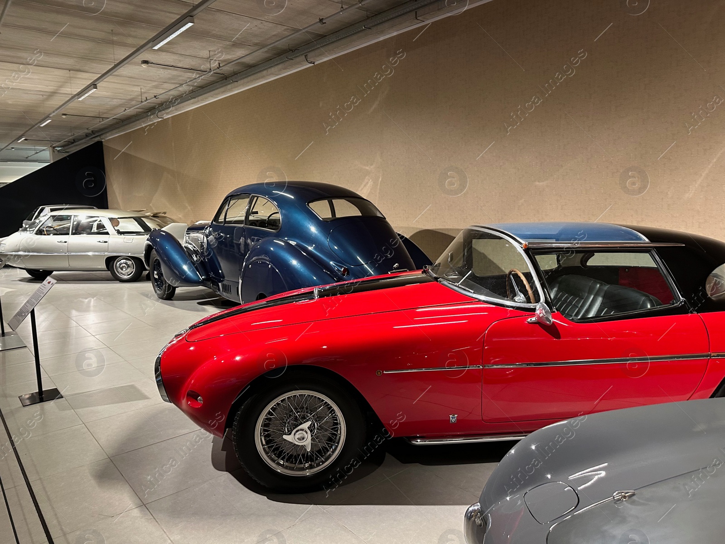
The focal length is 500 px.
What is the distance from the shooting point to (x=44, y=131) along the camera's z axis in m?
20.0

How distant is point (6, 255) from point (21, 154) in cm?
2371

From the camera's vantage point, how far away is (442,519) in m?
2.47

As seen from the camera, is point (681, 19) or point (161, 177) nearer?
point (681, 19)

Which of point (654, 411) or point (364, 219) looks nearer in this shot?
point (654, 411)

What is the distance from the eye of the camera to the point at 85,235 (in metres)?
9.48

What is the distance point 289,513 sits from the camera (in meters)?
2.53

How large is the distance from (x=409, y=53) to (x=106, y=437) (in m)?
7.06

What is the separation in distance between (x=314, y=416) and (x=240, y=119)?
11.0 m

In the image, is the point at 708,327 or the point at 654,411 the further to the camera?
the point at 708,327

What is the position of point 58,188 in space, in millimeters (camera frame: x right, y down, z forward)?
(-12745, -3488, 21078)

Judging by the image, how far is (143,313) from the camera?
280 inches

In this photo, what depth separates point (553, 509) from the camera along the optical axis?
158cm

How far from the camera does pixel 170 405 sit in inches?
154

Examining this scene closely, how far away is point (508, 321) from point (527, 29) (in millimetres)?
5306

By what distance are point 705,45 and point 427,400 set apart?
500cm

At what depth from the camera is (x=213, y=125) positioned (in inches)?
529

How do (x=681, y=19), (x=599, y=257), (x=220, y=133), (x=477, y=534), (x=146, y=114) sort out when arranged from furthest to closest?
1. (x=146, y=114)
2. (x=220, y=133)
3. (x=681, y=19)
4. (x=599, y=257)
5. (x=477, y=534)

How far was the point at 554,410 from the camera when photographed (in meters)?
2.74

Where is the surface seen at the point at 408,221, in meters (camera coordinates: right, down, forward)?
(0.78, -0.87, 8.55)

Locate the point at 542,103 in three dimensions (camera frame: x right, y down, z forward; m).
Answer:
(2.33, -2.18, 6.50)

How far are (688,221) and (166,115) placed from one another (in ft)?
47.2

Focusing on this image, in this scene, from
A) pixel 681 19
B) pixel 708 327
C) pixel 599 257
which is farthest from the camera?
pixel 681 19
